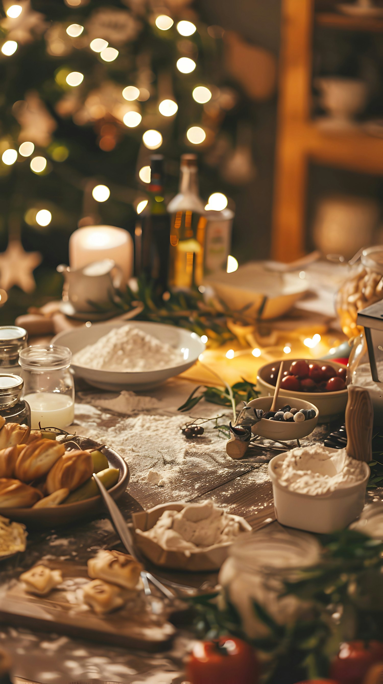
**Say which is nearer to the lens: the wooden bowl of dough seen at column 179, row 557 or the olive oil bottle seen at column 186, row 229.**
wooden bowl of dough

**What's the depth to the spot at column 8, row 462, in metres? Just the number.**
1.424

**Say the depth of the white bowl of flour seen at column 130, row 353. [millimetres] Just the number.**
1822

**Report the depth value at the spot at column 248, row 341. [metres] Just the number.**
2.056

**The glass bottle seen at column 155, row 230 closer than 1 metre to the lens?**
no

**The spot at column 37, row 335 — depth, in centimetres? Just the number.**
210.1

